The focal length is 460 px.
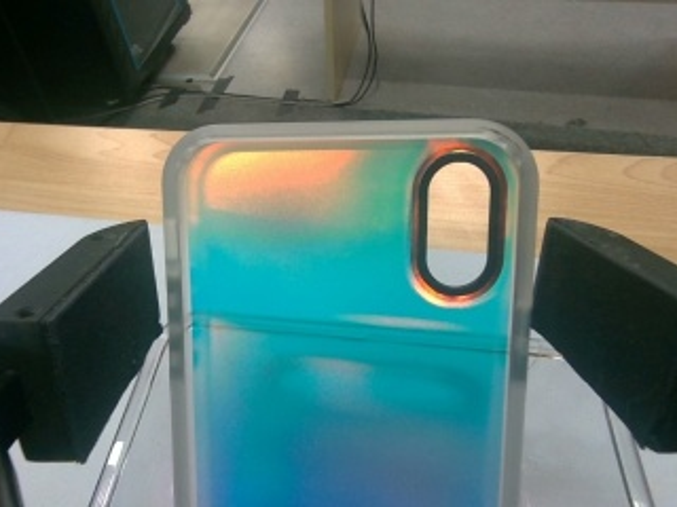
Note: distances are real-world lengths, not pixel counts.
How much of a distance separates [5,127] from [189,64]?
156.0cm

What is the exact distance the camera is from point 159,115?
1467 mm

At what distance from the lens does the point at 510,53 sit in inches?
68.63

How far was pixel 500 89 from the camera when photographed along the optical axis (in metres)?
1.60

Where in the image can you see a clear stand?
[127,444]

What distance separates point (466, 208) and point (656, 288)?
0.18 metres

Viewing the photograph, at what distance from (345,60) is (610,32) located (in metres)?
1.04

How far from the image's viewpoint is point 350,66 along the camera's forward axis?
172.1cm

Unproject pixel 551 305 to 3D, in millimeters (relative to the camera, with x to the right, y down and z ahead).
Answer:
(43, 11, 96)

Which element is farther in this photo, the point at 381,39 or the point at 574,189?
the point at 381,39

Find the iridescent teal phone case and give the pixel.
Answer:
(341, 349)

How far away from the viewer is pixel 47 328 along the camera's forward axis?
6.2cm

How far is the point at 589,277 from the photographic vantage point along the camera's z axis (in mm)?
86

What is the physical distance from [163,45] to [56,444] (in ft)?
6.25

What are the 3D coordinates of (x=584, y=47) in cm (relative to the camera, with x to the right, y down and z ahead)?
(91.4, -76.8, 175.2)

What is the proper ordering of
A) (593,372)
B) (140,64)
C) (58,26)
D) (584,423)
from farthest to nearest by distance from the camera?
(140,64) > (58,26) > (584,423) > (593,372)

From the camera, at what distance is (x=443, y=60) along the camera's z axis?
1.73 metres

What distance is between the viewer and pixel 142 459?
155 millimetres

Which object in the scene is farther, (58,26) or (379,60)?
(379,60)
